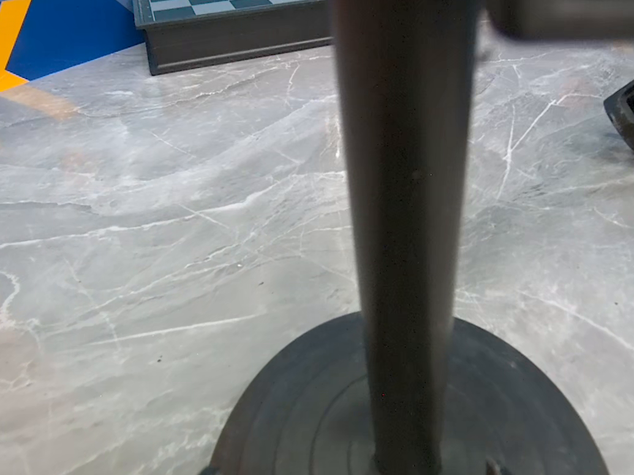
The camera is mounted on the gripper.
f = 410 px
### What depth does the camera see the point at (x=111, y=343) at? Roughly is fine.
17 centimetres

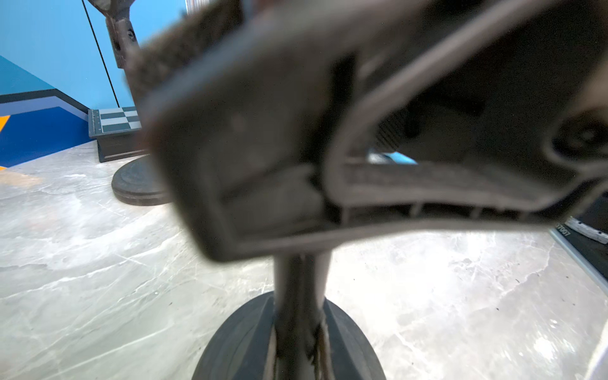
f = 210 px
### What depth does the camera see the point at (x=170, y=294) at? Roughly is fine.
17 centimetres

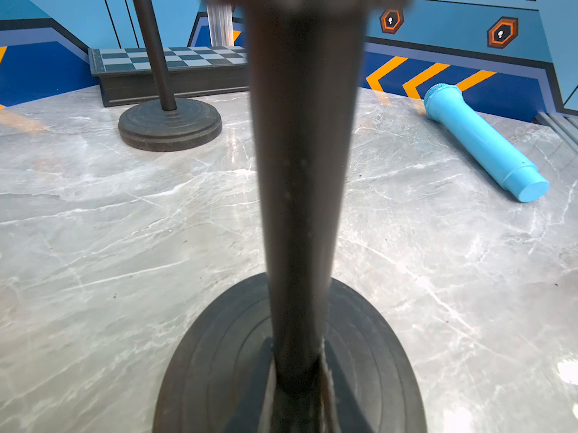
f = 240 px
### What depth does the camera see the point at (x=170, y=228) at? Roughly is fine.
19 centimetres

